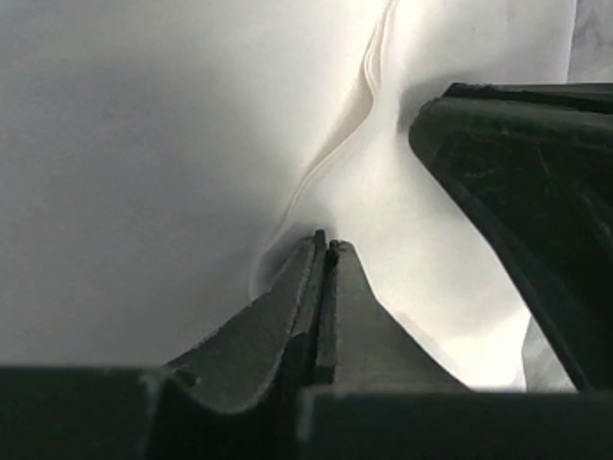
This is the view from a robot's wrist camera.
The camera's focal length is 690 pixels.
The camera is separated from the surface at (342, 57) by 5.3 in.
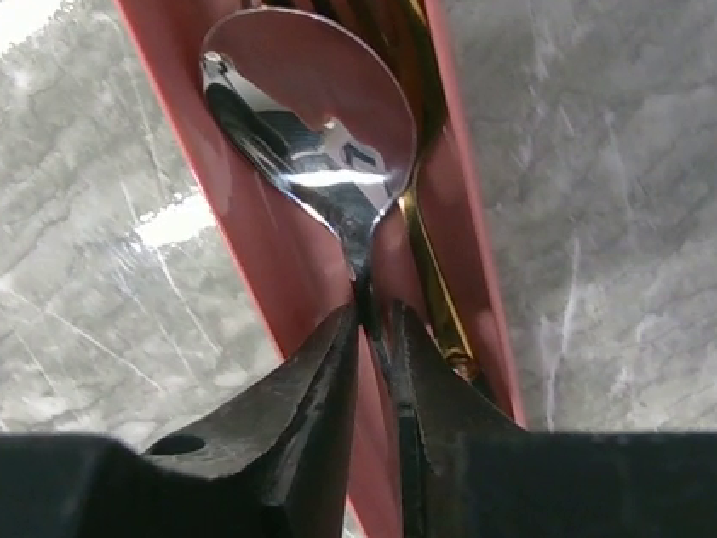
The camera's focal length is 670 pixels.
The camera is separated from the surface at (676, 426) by 6.6 in.
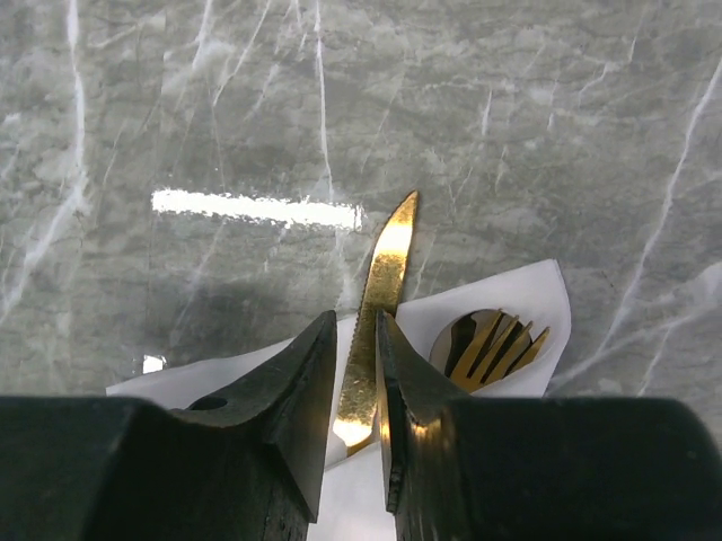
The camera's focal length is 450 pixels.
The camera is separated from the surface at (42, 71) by 7.6 in.
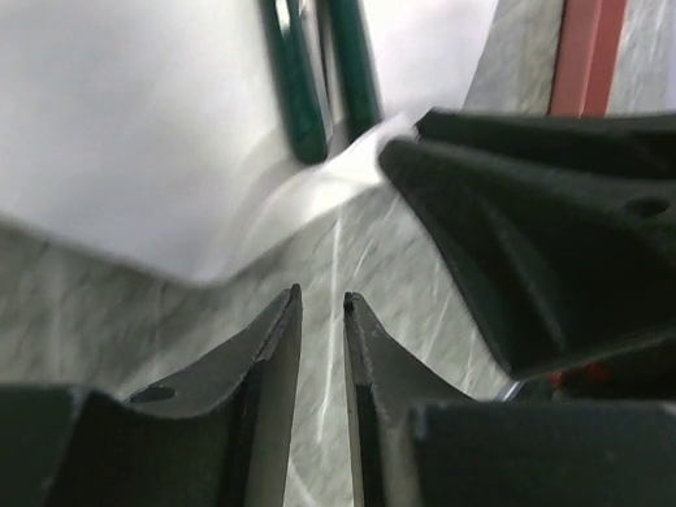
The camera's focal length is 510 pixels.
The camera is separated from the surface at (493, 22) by 9.9 in.
